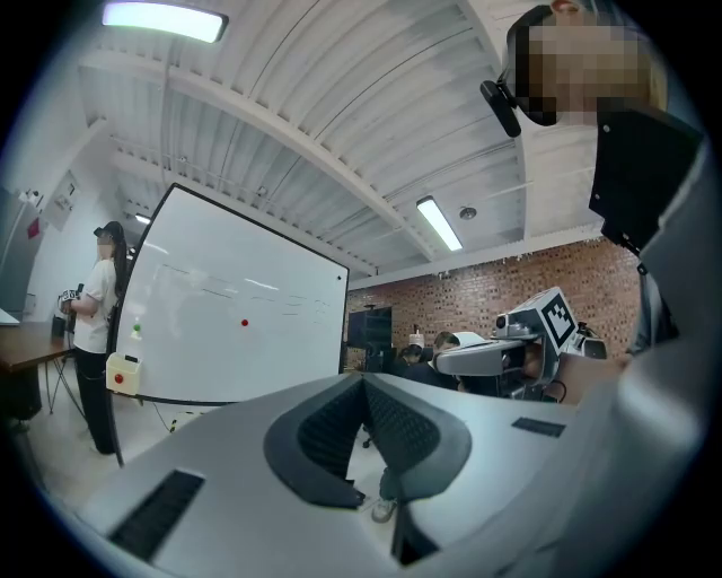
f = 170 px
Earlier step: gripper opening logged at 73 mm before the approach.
Which is nearer in depth, the whiteboard near (225, 304) or the spot at (508, 303)?
Answer:
the whiteboard near (225, 304)
Find the difference in distance from the camera, the spot at (389, 255) versus the spot at (308, 373). I need it in m.
Answer:
3.11 m
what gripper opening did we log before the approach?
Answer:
73 mm
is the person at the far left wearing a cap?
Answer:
Yes, a dark cap.
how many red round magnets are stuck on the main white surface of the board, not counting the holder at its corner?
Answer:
Just one.
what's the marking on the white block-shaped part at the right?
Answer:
It has a black and white square fiducial-style marker on it.
